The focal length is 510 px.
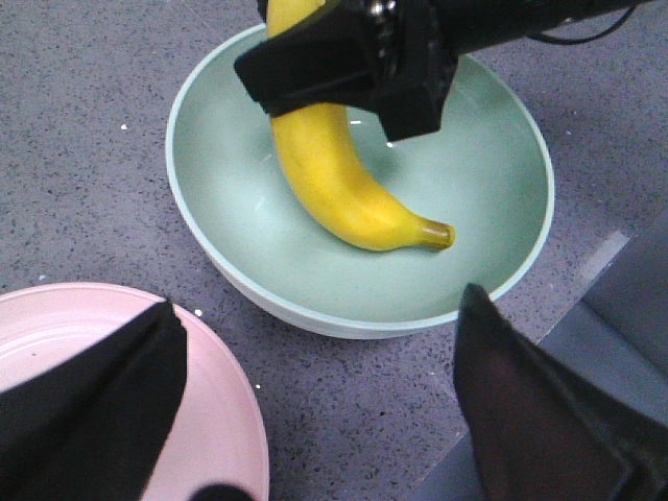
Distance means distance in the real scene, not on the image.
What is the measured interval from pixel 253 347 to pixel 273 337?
13mm

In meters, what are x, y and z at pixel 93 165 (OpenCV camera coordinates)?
(-0.161, -0.041, 0.343)

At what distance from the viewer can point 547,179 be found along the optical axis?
26.6 centimetres

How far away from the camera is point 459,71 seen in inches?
12.17

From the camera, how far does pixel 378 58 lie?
0.186 m

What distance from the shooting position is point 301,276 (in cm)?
30.1

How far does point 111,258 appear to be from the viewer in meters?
0.311

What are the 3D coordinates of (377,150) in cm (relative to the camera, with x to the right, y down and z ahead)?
(2.9, -5.2, 34.8)

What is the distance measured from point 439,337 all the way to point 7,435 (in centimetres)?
27.5

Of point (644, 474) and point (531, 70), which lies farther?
point (531, 70)

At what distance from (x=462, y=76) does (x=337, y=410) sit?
0.208 m

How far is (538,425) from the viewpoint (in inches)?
3.23

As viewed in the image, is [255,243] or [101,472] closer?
[101,472]

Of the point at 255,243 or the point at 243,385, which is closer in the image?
the point at 243,385

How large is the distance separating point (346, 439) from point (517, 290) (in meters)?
0.149

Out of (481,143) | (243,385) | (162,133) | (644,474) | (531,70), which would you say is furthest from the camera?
(531,70)

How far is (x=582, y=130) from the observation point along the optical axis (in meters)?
0.426

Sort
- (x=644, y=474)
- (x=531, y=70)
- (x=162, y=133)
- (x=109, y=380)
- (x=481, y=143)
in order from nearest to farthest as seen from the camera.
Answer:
(x=644, y=474)
(x=109, y=380)
(x=481, y=143)
(x=162, y=133)
(x=531, y=70)

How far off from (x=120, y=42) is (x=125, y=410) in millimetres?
385

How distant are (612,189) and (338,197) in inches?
9.70

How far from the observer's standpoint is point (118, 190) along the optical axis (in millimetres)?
336

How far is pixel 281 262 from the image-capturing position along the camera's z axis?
0.303 m

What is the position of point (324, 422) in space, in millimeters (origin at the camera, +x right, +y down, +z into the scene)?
(-6, 107, 282)
